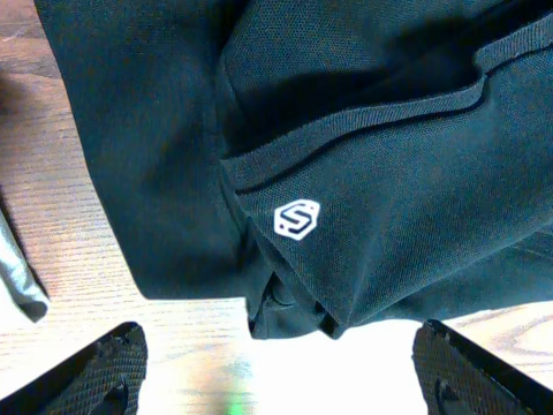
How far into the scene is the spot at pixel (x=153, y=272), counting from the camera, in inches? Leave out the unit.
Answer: 8.4
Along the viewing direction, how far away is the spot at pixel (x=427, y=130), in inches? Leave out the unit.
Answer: 5.7
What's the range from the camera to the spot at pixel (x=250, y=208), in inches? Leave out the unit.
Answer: 5.8
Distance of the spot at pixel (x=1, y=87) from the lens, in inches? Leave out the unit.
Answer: 6.2
